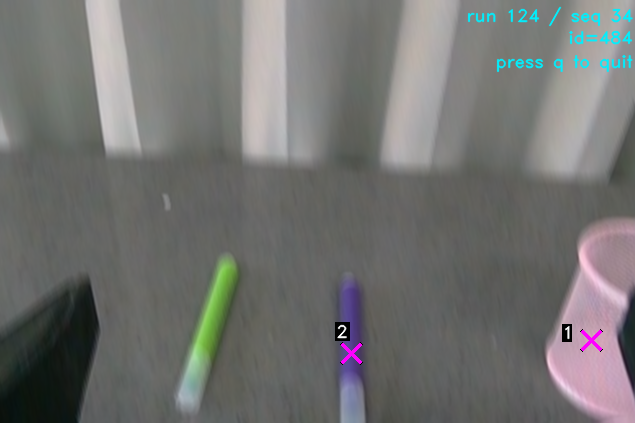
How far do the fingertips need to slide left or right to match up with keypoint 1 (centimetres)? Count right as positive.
+17.7
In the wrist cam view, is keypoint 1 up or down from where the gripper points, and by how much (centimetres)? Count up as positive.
-22.3
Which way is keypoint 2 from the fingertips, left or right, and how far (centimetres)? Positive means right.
+3.2
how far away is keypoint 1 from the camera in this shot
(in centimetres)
40.4
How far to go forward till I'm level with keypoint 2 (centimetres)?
25.0
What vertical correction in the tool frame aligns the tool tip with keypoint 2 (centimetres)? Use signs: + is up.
-26.4
